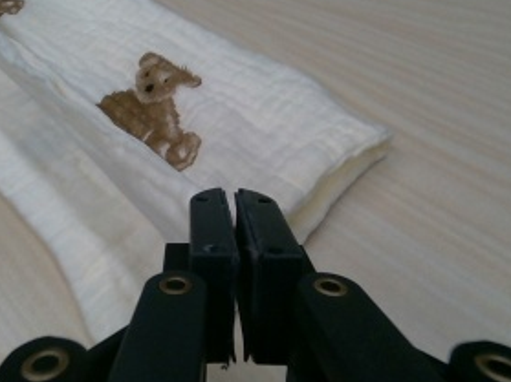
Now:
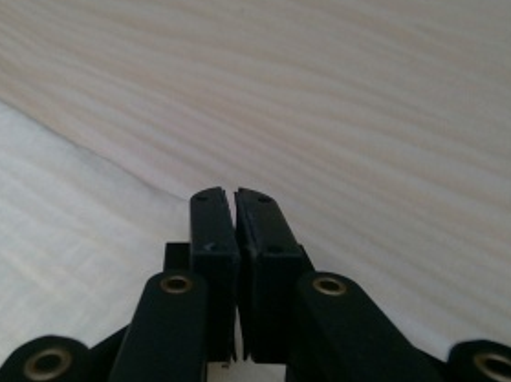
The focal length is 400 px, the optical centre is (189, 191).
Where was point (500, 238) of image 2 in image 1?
out of view
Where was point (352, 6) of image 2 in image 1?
out of view
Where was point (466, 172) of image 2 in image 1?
out of view
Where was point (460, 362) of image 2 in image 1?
on the gripper
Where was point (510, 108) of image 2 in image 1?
out of view
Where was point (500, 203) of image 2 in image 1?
out of view
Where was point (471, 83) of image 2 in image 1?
out of view
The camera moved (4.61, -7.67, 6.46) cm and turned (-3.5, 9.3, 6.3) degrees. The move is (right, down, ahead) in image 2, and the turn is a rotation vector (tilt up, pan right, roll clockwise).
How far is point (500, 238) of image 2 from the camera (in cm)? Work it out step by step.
Same point in image 1: out of view, so can't triangulate
Depth by eye ≈ 13.5 cm
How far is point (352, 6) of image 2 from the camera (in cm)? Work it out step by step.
Same point in image 1: out of view, so can't triangulate
Depth by eye ≈ 20.1 cm
